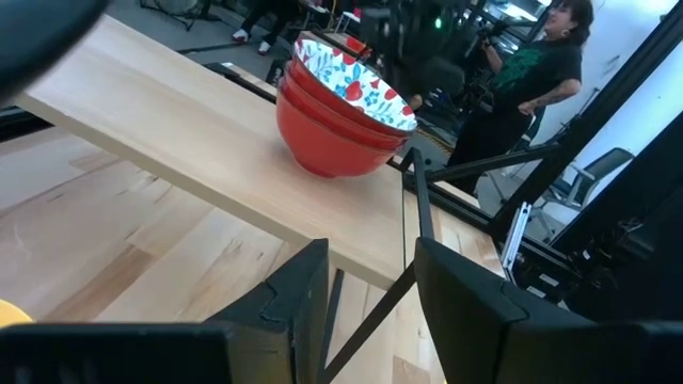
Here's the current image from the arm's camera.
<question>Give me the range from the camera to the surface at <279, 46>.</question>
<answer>About 151.4 in.</answer>
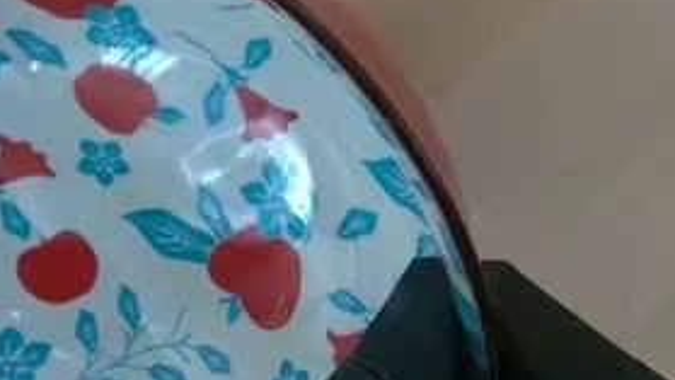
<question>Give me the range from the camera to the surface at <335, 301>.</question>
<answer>About 5.5 in.</answer>
